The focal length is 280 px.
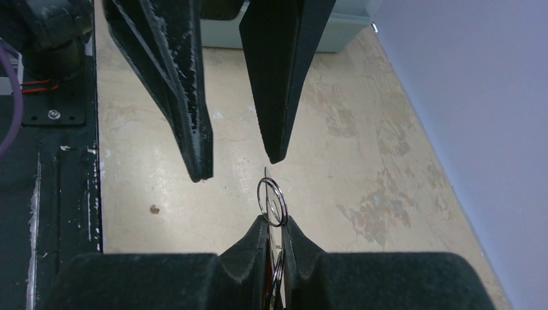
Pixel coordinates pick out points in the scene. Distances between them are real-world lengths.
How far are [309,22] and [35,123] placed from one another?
42.1cm

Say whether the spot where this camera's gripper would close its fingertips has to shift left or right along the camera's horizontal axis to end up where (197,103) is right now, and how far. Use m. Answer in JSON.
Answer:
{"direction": "left", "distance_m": 0.027}

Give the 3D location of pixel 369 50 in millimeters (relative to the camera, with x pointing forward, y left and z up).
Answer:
(773, -249, 299)

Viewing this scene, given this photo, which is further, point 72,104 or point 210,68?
point 210,68

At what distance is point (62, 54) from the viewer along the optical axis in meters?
0.362

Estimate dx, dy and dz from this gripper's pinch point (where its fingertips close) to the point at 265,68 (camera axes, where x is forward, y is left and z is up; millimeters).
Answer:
(-24, 4, 66)

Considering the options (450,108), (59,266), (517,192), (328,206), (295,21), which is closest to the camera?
(295,21)

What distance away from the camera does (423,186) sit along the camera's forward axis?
0.623 m

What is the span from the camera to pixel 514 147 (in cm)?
57.4

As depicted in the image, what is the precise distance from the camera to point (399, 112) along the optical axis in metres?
0.706

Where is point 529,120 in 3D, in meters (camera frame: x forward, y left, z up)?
(0.547, -0.494, 0.076)

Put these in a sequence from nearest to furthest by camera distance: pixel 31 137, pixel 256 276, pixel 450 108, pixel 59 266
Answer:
pixel 256 276
pixel 59 266
pixel 31 137
pixel 450 108

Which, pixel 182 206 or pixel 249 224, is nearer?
pixel 182 206

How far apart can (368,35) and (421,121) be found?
29.4 cm

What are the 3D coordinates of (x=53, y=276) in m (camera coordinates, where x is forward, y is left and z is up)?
(0.309, 0.252, -0.131)

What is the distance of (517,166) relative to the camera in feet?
1.876

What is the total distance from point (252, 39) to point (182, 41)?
5.1 centimetres

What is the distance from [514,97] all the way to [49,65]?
0.809 m

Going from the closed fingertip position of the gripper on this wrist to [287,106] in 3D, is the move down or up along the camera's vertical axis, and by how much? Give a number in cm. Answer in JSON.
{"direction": "up", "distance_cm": 4.8}

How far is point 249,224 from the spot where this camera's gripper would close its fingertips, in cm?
29.4

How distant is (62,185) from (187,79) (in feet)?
1.181

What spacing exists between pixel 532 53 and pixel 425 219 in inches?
15.01

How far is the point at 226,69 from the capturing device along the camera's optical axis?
0.540 metres

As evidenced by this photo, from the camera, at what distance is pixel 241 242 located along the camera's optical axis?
0.305 feet

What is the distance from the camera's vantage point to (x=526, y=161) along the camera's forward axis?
557 millimetres

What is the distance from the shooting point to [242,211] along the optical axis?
17.05 inches

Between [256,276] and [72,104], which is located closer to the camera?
[256,276]
